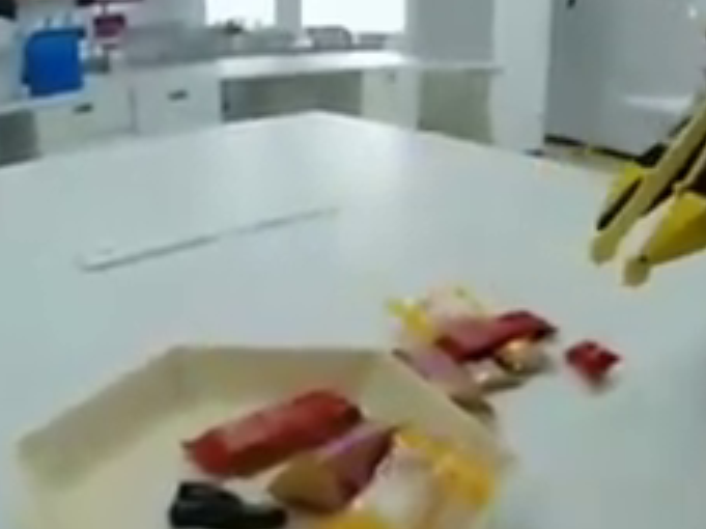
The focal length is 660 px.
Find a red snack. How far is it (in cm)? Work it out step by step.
Position in the image: (272, 437)
Endpoints: (197, 465), (354, 404)
Size in pixels = √((354 − 197)² + (465 − 404)²) = 168 px
Real size ≈ 8.6 cm
Distance = focal length × real size / size in pixels = 660 × 8.6 / 168 = 33.8 cm
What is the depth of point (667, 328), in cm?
45.6
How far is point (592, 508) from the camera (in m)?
0.285
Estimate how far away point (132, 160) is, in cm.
99.4
